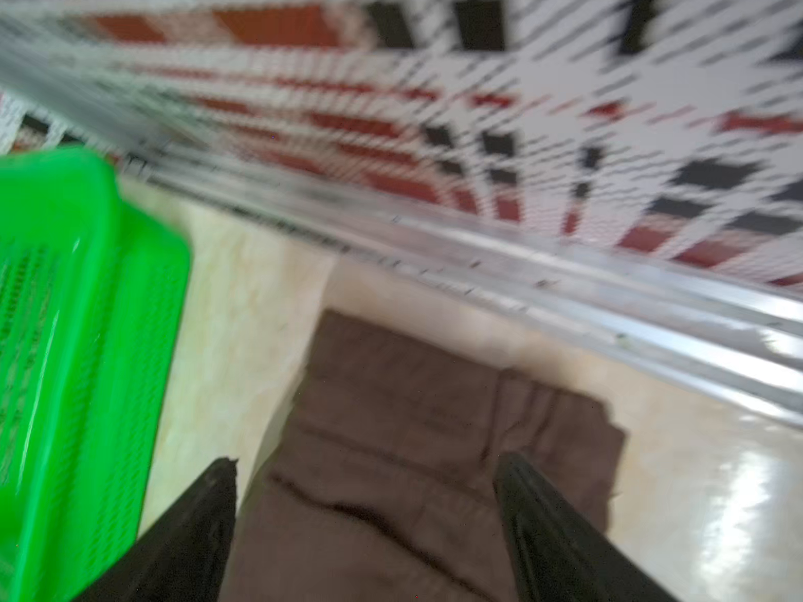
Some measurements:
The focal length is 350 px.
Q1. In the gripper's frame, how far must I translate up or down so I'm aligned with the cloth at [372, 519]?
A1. down 4.9 in

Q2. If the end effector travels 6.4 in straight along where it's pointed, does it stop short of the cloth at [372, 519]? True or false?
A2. false

